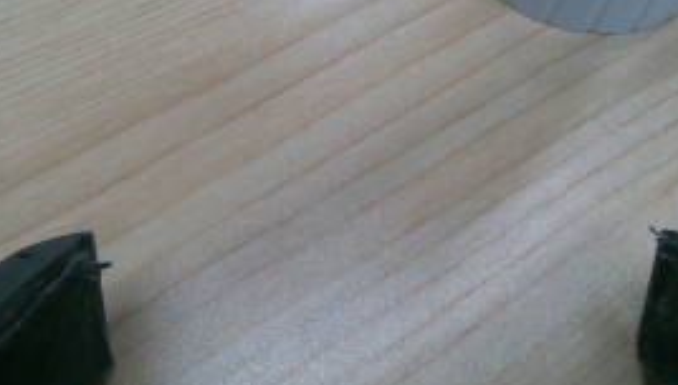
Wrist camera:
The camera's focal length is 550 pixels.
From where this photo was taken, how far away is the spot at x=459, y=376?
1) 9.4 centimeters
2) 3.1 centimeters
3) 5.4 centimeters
1) 9.4 centimeters
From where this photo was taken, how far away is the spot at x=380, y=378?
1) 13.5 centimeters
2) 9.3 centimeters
2) 9.3 centimeters
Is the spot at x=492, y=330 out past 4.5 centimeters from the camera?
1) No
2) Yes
2) Yes
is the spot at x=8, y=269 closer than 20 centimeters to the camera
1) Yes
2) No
1) Yes
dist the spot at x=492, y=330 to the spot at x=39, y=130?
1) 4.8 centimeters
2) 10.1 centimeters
2) 10.1 centimeters
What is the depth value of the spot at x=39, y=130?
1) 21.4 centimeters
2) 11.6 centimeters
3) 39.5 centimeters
2) 11.6 centimeters
